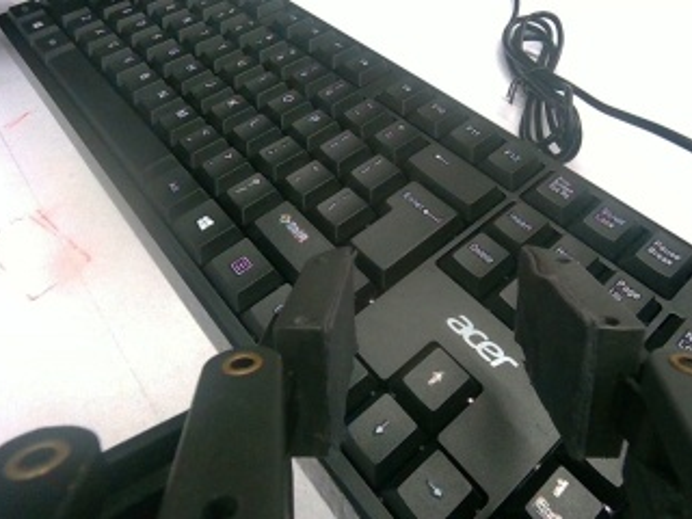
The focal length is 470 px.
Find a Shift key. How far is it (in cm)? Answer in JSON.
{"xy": [420, 223], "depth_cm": 15.4}
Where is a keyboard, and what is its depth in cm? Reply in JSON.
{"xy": [282, 152], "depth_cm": 17.6}
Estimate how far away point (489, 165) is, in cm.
17.1
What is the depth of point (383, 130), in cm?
18.1
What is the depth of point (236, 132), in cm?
18.4
